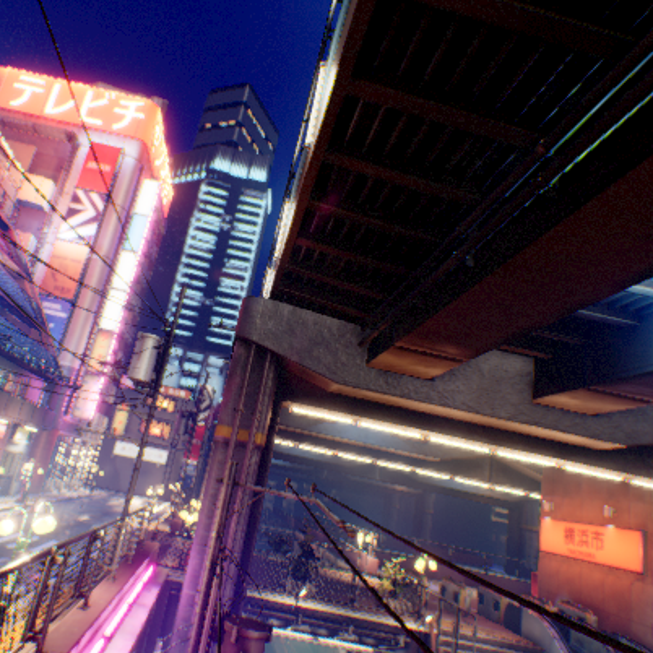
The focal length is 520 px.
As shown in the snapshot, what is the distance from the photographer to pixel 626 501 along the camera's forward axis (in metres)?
23.5

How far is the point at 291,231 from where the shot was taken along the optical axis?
12.2 meters

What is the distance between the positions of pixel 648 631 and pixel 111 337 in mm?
35411

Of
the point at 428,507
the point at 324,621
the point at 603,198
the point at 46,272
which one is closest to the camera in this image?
the point at 603,198

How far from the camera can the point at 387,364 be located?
16.4 meters

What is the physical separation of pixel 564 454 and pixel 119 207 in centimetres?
3561

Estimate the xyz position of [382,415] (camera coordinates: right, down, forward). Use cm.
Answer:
(177, 297, 1785)

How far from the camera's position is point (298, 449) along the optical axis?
167 ft

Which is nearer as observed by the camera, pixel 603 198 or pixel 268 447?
pixel 603 198

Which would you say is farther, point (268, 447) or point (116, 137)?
point (116, 137)

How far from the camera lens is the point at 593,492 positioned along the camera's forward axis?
25431mm

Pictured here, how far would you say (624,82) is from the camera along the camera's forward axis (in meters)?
6.93

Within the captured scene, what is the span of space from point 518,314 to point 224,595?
11.0 m

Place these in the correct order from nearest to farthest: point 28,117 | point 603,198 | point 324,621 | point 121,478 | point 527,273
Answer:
point 603,198
point 527,273
point 324,621
point 28,117
point 121,478

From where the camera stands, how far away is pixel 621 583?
22793 mm

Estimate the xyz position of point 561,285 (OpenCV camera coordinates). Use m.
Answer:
(3.97, -0.72, 9.54)

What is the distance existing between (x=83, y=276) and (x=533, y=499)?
156 feet

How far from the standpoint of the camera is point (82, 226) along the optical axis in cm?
3814

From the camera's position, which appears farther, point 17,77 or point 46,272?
point 17,77

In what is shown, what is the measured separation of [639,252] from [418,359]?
770 centimetres

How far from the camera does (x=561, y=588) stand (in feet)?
85.5

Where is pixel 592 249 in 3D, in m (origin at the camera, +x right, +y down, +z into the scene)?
(3.88, -1.15, 8.28)

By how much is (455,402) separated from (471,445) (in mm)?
3240
